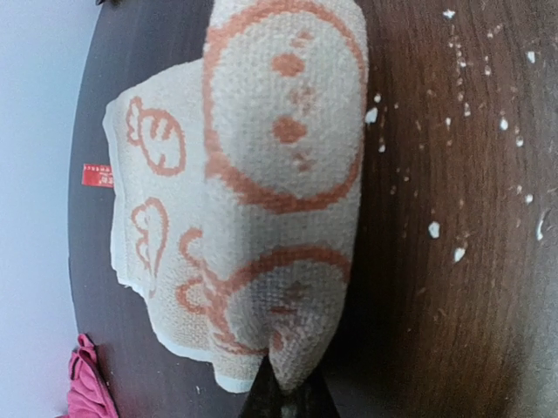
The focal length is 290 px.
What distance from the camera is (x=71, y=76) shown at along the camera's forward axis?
387mm

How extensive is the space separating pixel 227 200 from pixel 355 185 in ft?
0.10

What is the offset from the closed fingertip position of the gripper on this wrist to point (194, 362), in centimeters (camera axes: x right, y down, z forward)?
(-5.5, 3.2, 5.9)

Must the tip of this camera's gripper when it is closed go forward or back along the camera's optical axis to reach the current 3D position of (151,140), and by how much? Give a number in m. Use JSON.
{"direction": "forward", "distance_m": 0.039}

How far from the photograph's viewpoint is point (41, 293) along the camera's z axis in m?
0.37

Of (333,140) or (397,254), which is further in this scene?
(397,254)

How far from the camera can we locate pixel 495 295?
6.4 cm

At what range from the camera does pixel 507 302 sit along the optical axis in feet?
0.20

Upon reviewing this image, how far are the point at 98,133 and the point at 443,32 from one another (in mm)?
338

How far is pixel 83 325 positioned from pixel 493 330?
501 millimetres

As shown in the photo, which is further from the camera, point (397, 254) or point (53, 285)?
point (53, 285)

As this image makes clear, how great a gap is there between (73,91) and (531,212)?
1.979ft

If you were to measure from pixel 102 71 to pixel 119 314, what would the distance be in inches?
11.81

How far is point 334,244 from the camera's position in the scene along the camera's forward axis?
0.221ft

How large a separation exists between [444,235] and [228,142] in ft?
0.20

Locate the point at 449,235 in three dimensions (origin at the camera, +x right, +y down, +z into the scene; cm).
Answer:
(4.5, 0.5, 7.2)

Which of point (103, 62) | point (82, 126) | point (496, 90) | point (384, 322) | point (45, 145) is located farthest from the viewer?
point (45, 145)

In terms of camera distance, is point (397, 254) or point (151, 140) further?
point (151, 140)

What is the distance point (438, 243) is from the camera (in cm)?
7.5

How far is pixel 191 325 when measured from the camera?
0.11 meters

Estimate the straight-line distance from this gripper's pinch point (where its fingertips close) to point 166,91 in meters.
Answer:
0.13

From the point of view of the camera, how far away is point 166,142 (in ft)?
0.41

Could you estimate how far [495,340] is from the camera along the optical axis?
0.06 meters

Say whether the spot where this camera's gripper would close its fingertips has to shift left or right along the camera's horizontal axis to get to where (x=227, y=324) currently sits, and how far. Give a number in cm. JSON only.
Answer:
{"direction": "left", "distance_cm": 1.7}

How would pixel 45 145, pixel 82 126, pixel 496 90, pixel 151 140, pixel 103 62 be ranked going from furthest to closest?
pixel 45 145
pixel 82 126
pixel 103 62
pixel 151 140
pixel 496 90

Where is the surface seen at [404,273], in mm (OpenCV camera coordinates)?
(35, 16, 81)

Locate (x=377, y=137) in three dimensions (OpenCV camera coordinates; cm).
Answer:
(2.8, -2.5, 8.6)
